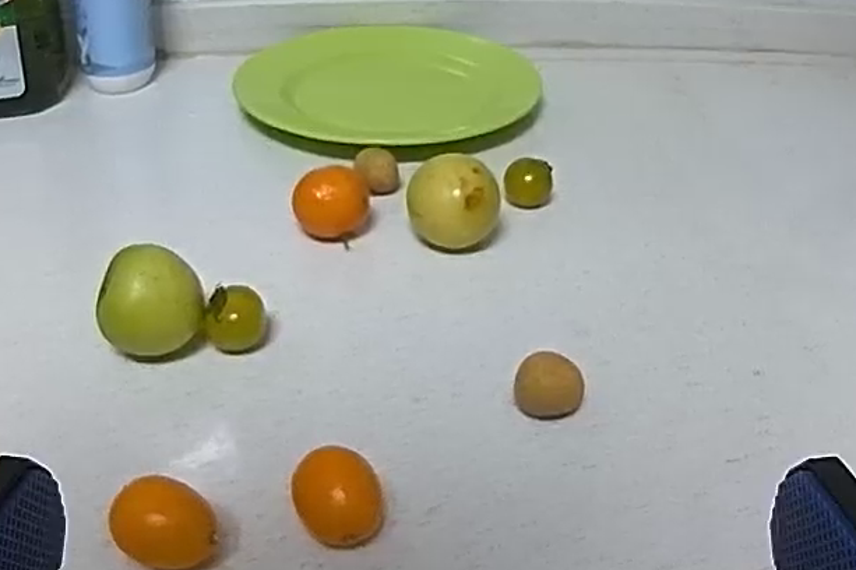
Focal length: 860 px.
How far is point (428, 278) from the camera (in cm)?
43.5
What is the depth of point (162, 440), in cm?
32.9
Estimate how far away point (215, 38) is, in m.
0.70
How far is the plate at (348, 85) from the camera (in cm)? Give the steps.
Actual size ≈ 21.9 cm
Opposite edges: (233, 87), (541, 87)
Size in the image = 541 - 233 = 308 px
Distance from the camera = focal length * actual size / size in the image = 860 * 21.9 / 308 = 61.1 cm
